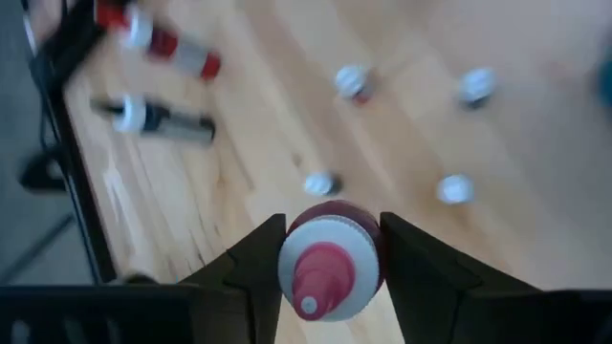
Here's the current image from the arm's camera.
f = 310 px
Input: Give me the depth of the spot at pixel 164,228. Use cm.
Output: About 36 cm.
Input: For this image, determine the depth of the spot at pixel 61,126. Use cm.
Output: Roughly 45 cm from the viewpoint.
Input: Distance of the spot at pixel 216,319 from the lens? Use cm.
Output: About 4 cm from the camera.
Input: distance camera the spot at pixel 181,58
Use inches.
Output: The spot at pixel 181,58 sits about 12 in away.
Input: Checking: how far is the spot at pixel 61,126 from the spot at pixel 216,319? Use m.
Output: Just about 0.55 m.
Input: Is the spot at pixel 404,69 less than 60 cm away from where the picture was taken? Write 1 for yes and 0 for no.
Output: 1
